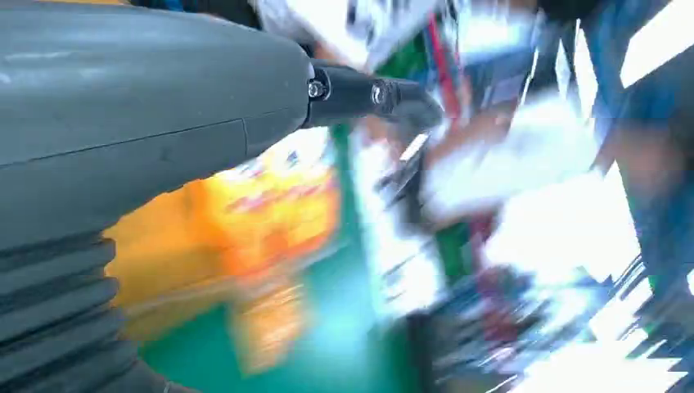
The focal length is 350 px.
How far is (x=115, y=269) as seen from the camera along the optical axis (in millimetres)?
309

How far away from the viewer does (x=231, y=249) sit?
44.2cm

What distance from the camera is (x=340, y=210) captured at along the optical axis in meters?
0.741

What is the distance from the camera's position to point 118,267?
1.024ft

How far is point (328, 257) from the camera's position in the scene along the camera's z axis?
2.191ft
